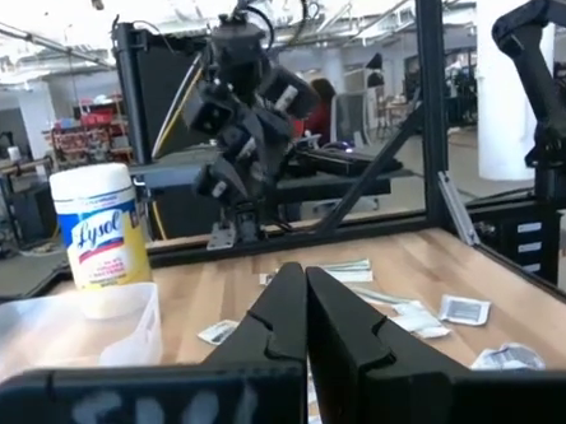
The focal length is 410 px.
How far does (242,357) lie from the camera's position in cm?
6.1

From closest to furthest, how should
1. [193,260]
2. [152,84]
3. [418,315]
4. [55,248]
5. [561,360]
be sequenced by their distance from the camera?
[561,360] → [418,315] → [193,260] → [152,84] → [55,248]

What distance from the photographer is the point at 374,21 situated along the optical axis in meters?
4.527

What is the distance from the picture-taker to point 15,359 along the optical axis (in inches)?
19.31

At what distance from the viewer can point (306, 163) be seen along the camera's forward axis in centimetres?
119.4

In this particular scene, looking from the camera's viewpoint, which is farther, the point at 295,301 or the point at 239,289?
the point at 239,289

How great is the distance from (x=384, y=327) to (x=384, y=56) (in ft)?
16.280

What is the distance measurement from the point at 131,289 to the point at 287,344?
0.459m

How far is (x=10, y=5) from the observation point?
4.587 meters

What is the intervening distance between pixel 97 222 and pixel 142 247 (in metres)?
0.087

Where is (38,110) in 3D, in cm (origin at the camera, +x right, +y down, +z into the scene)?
(-306.8, -128.1, 507.2)

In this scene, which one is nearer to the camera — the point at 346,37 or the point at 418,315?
the point at 418,315

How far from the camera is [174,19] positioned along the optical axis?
15.610 ft

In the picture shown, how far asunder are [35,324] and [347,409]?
527 mm

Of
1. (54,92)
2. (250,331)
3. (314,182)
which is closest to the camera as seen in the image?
(250,331)

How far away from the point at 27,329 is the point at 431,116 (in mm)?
701

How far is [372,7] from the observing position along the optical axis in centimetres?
448.0

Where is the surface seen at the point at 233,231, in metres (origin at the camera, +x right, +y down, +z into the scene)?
(-0.100, 0.039, 0.836)

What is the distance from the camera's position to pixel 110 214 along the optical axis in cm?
56.1

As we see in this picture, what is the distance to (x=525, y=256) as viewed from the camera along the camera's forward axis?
0.811 metres

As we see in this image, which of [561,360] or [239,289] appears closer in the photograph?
[561,360]

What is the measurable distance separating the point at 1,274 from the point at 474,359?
3.980 meters

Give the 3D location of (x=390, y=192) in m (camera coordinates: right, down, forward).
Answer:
(0.240, -0.042, 0.929)
